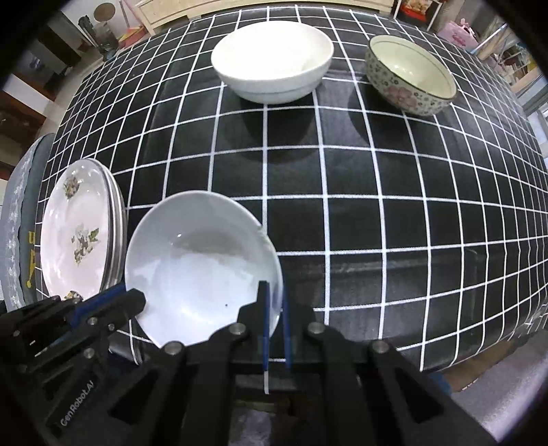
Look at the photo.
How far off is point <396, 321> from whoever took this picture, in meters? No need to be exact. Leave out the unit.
0.14
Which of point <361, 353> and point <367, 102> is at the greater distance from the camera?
point <367, 102>
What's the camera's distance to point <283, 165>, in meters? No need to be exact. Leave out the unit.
0.16
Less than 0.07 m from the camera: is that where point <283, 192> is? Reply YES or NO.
NO.
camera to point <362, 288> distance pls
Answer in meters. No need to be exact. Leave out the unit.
0.15
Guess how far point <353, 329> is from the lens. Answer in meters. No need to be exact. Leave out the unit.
0.15
